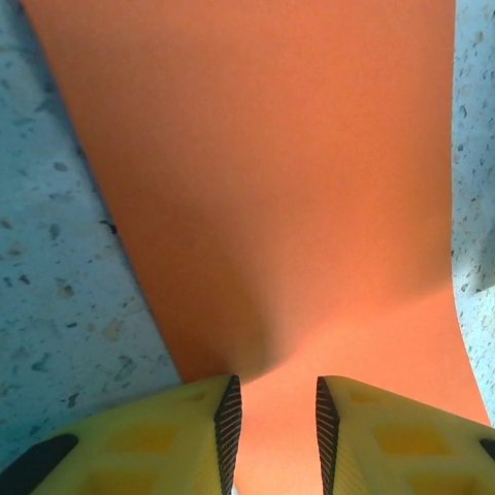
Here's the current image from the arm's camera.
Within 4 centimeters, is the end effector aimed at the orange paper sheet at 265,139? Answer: No.
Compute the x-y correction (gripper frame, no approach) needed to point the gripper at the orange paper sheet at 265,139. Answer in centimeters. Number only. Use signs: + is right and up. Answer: (-0.3, 5.6)
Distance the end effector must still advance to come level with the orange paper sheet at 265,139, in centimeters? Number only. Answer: 1.3
